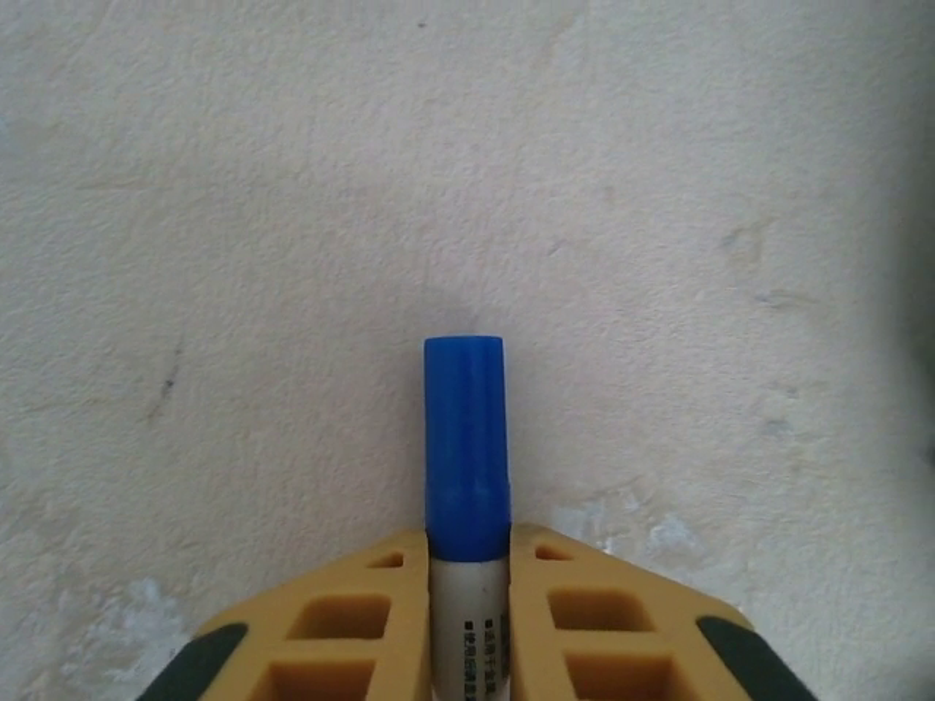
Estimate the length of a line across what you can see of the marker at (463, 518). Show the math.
Physical size ≈ 1.3 cm
Opposite edges: (425, 518), (510, 518)
Size in the image = 510 - 425 = 85 px
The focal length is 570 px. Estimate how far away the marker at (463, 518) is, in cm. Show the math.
Distance = focal length * physical size / size in the image = 570 * 1.3 / 85 = 8.7 cm
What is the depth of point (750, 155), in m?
0.11
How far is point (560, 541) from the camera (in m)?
0.08
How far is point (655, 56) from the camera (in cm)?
10.5
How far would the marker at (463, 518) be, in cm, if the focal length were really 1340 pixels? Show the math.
Distance = focal length * physical size / size in the image = 1340 * 1.3 / 85 = 20.5 cm
